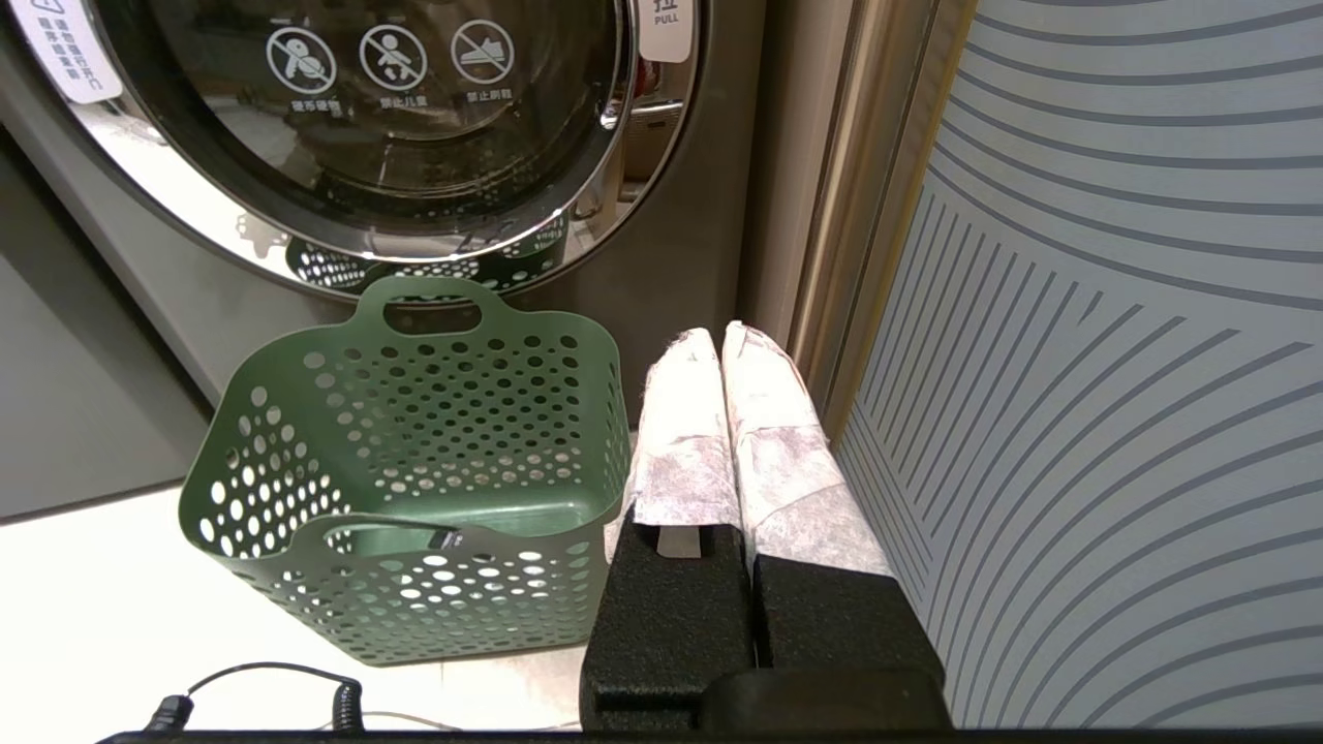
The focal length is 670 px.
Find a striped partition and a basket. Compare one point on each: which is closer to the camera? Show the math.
Striped partition: at (1116, 361), depth: about 23.8 cm
Basket: at (412, 464), depth: about 83.3 cm
Comparison: 23.8 < 83.3
Closer: striped partition
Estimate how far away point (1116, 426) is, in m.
0.243
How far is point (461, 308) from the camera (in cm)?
69.5
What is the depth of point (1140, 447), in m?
0.234
